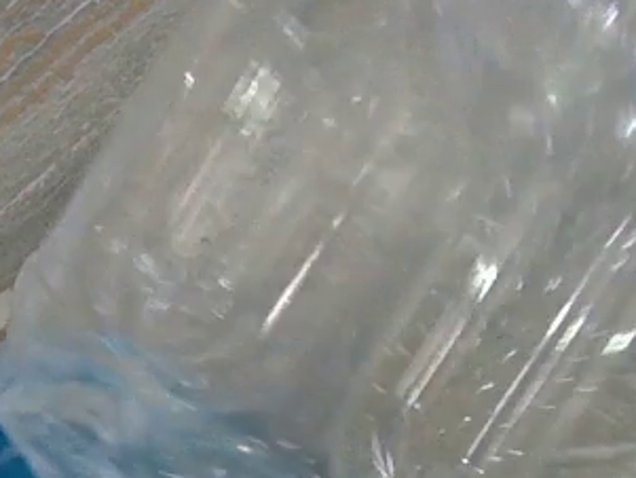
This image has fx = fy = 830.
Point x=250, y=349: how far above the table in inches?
Its height is 0.0 inches.
